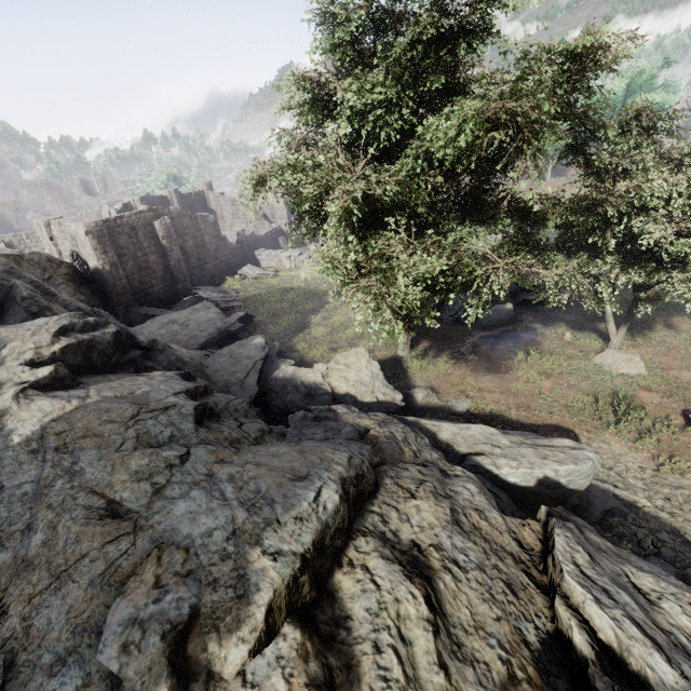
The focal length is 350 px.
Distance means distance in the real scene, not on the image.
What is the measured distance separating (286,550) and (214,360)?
1336cm

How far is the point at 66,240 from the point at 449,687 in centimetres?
3081

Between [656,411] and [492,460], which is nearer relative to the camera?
[492,460]

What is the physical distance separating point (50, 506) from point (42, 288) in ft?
42.8

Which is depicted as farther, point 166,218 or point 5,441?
point 166,218

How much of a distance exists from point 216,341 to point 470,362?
14.3m

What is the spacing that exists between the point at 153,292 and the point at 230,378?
18.2 meters

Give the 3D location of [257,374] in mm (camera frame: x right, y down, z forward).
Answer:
(-3582, 1165, 14062)

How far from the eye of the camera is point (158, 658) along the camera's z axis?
272 centimetres

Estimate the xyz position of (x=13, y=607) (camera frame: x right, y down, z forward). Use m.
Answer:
(-3.13, 2.47, 3.26)

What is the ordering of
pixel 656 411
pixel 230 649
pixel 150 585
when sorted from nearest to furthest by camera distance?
pixel 230 649 → pixel 150 585 → pixel 656 411

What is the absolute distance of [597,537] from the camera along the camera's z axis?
5.32 m

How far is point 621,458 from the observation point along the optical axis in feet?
33.0

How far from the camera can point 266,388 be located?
13.6 metres

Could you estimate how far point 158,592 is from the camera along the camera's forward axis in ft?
10.2

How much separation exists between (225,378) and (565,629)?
40.0ft

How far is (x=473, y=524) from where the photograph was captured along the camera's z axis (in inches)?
207

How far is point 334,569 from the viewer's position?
4.04 m

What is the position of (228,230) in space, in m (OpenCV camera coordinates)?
(-14.27, -14.01, 42.09)

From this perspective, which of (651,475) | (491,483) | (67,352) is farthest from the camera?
(651,475)

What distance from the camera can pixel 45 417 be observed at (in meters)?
5.55

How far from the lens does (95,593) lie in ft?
10.8

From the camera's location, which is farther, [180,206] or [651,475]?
[180,206]
